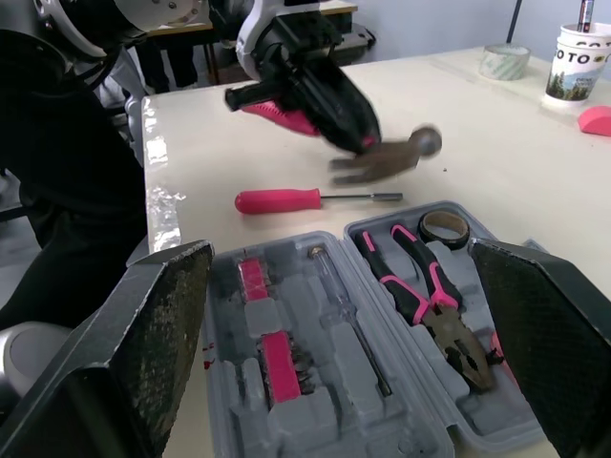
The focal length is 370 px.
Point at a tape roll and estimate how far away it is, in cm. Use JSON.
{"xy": [506, 61], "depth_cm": 64.1}
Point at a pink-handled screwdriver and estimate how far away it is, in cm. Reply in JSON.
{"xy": [272, 200], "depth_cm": 37.9}
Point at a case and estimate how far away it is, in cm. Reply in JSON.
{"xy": [347, 419], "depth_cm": 21.1}
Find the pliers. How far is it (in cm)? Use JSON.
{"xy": [437, 312], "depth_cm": 26.2}
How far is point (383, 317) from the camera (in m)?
0.25
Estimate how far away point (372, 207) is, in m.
0.38
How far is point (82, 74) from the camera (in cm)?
32.6
